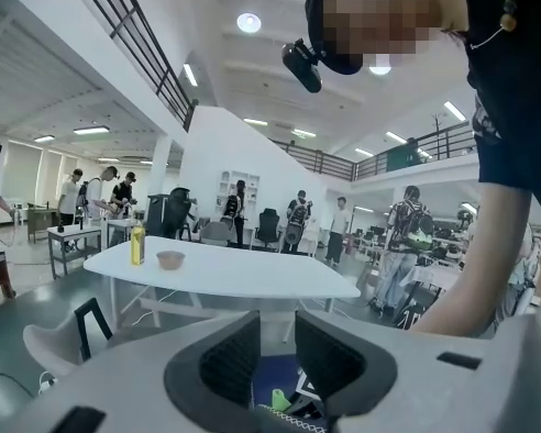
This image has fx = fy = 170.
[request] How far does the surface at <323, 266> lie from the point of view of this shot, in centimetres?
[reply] 94.7 cm
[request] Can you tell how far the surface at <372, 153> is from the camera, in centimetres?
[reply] 506.0 cm
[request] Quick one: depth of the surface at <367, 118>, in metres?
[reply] 4.614 m
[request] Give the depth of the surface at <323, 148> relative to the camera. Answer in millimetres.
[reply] 5598 mm
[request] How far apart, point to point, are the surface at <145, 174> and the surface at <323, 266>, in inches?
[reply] 218.8 in
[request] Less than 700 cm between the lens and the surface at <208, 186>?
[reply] Yes
